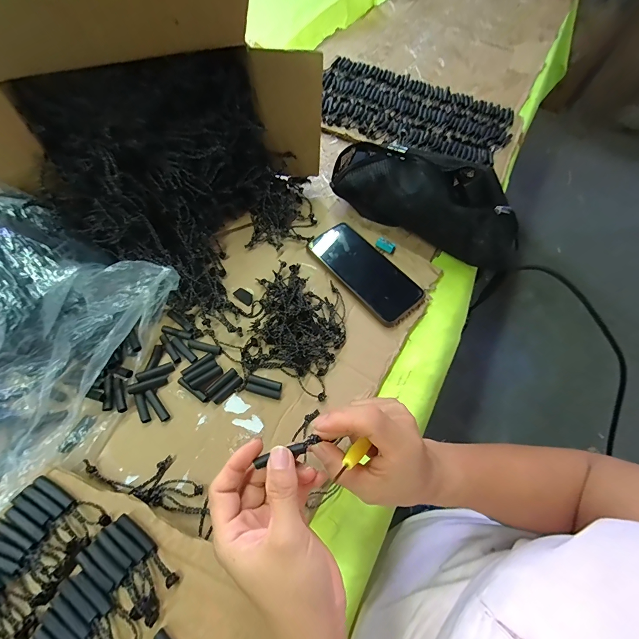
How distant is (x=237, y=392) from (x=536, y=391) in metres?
1.292

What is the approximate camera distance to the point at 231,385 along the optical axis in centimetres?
34.9

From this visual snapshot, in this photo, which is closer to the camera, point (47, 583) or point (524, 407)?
point (47, 583)

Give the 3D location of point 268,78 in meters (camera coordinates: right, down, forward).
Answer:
(-0.063, -0.294, 0.396)

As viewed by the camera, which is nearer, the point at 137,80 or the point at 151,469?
the point at 151,469

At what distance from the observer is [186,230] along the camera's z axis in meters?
0.407

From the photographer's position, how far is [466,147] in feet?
1.918

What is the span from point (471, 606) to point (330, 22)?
3.499 feet

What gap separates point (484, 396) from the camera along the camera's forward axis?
1298 millimetres

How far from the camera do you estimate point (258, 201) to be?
1.493 feet

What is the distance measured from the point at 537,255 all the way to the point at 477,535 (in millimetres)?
1649

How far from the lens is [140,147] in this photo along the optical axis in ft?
1.221

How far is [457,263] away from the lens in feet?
1.538

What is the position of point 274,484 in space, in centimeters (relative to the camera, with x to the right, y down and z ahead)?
(-2.8, 10.5, 20.5)

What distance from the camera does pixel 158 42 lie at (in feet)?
1.039

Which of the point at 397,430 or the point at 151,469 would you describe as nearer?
the point at 397,430

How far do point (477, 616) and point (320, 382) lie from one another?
0.729ft

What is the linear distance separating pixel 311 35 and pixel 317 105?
0.521m

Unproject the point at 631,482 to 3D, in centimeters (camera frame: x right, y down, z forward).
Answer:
(25.8, 13.5, 26.7)

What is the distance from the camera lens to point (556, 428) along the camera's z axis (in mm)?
1195

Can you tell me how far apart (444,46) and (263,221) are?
0.739 metres

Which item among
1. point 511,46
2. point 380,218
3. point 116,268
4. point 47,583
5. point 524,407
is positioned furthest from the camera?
point 524,407

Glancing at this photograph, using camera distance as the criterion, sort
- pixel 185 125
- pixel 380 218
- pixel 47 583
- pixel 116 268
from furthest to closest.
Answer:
pixel 380 218, pixel 185 125, pixel 116 268, pixel 47 583
